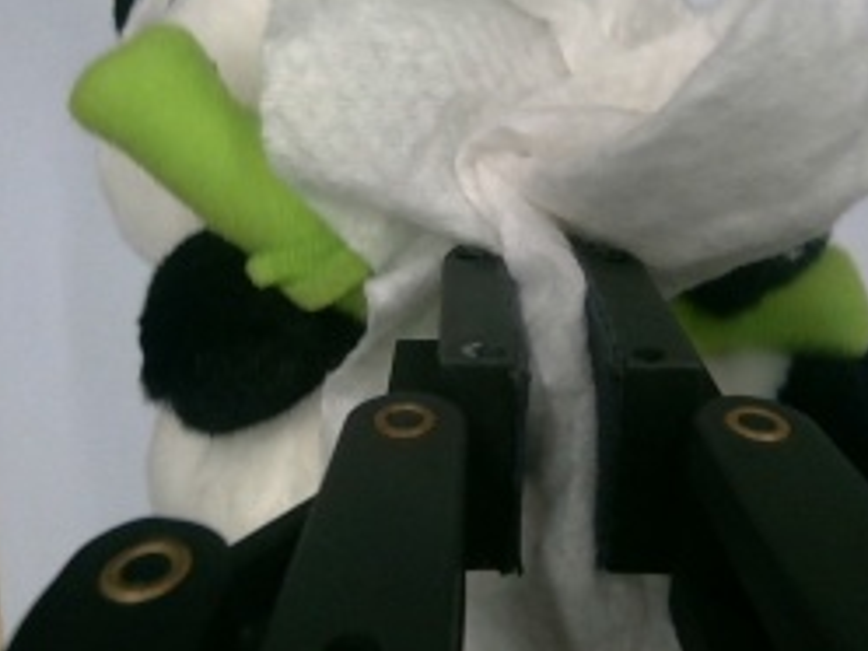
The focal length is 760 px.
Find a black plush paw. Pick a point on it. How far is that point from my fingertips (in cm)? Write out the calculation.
Where the fingertips would meet: pixel (517, 286), depth ≈ 11.2 cm
Black plush paw: pixel (243, 351), depth ≈ 10.7 cm
Ahead = object depth - fingertip depth = 10.7 - 11.2 = -0.5 cm
Right of the fingertips ≈ -3.9 cm
Down from the fingertips ≈ 0.9 cm
Total distance = √(ahead² + right² + down²) = √((-0.5)² + (-3.9)² + 0.9²) = 4.0 cm
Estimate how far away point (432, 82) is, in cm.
9.7
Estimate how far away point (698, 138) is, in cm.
8.8
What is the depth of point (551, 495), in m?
0.085
